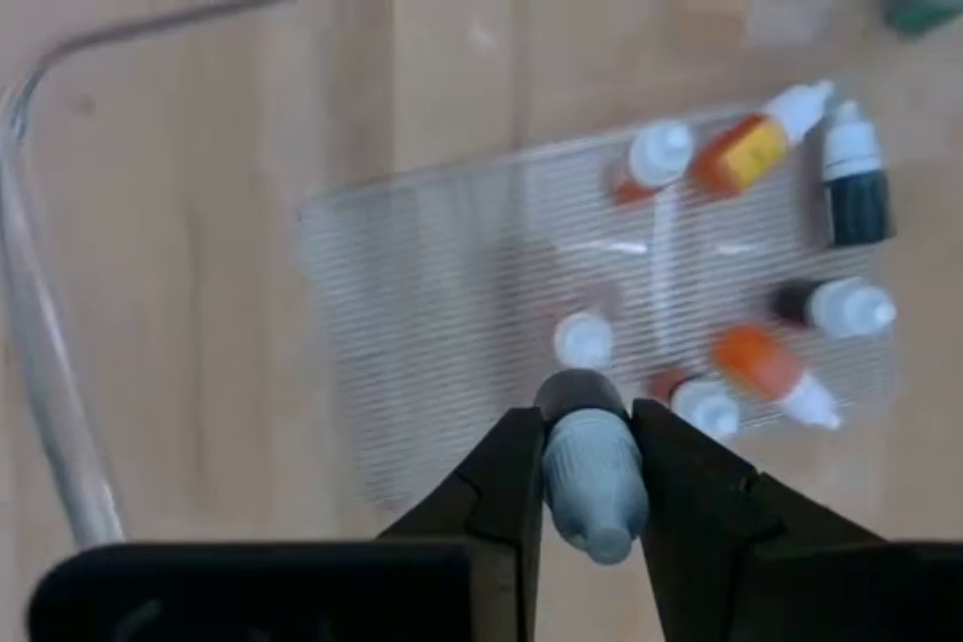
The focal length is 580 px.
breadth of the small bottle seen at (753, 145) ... 1.8 cm
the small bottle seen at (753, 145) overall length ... 5.9 cm
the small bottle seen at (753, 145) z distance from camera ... 18.8 cm
